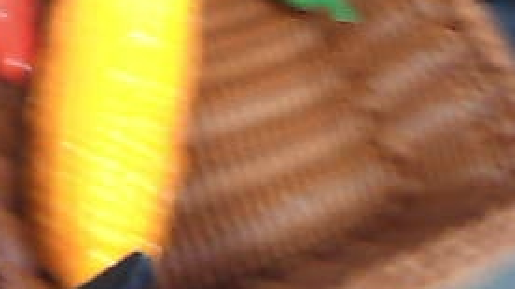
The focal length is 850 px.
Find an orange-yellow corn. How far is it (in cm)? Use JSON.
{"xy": [114, 81], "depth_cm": 26.5}
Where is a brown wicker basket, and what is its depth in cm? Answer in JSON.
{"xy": [379, 159], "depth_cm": 33.9}
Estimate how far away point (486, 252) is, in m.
0.277
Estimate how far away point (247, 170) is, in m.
0.315
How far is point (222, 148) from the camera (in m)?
0.315
